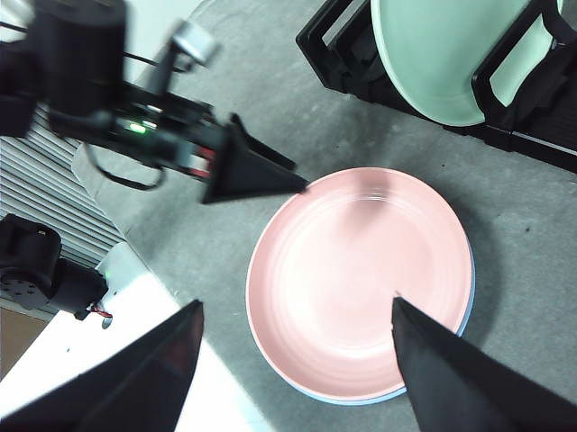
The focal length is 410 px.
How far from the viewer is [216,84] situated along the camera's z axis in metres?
0.657

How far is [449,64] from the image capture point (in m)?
0.341

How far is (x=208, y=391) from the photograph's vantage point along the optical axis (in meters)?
0.400

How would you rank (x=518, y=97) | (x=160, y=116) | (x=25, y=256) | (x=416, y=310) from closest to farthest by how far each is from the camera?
(x=416, y=310), (x=160, y=116), (x=518, y=97), (x=25, y=256)

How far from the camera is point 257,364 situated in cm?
38.6

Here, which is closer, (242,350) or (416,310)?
(416,310)

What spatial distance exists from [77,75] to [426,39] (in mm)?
257

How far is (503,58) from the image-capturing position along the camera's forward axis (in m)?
0.323

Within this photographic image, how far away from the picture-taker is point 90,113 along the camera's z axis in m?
0.290

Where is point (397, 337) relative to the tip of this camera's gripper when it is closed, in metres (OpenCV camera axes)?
(0.027, 0.004, -0.011)

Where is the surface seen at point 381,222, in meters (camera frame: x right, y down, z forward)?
(0.080, 0.007, 0.379)

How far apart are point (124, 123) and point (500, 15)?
32.4cm

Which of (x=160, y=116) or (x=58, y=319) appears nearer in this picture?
(x=160, y=116)

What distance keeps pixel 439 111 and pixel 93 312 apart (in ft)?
1.618

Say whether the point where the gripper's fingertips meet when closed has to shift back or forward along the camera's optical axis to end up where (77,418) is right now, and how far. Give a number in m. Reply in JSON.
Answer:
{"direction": "back", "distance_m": 0.056}

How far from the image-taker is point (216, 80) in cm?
66.1

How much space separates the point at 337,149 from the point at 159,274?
0.272 meters

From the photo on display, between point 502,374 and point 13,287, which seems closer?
point 502,374

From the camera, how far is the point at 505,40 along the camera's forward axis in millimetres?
319

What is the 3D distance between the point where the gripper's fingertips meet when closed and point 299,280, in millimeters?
274

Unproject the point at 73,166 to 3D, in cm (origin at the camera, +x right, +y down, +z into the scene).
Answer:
(-42.6, -9.2, 78.3)

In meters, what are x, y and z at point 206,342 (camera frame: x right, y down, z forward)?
(-0.095, 0.135, 0.429)

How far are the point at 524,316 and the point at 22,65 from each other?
38.5 centimetres

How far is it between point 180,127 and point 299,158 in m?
0.199

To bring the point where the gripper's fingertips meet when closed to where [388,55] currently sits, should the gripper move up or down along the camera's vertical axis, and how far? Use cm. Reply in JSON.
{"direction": "up", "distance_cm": 14.6}

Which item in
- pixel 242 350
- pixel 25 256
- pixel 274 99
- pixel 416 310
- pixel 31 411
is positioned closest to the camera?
pixel 31 411

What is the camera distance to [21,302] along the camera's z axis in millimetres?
483
